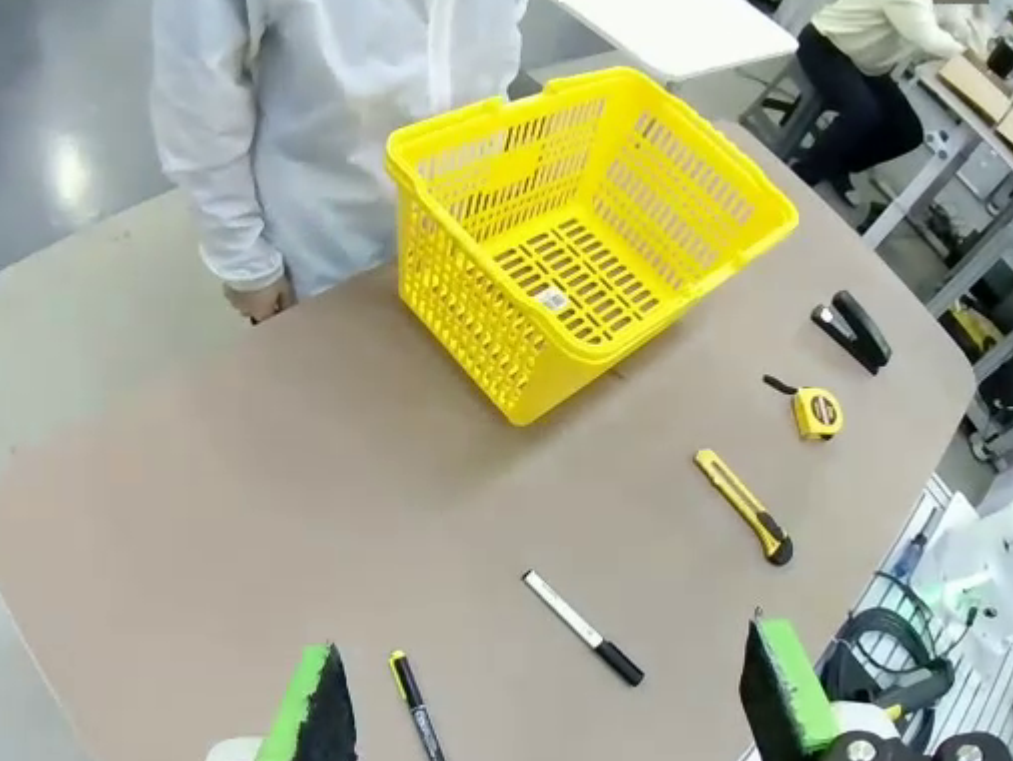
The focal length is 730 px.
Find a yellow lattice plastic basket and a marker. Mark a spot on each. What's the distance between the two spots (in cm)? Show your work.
Yellow lattice plastic basket: at (571, 213), depth ≈ 83.0 cm
Marker: at (599, 643), depth ≈ 59.7 cm
Offset in the image plane ≈ 43.7 cm
Depth offset = 83.0 - 59.7 = 23.3 cm
Total distance = √(offset in the image plane² + depth offset²) = √(43.7² + 23.3²) = 49.5 cm
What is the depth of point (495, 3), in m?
0.687
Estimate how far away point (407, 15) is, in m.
0.610
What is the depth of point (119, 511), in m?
0.545
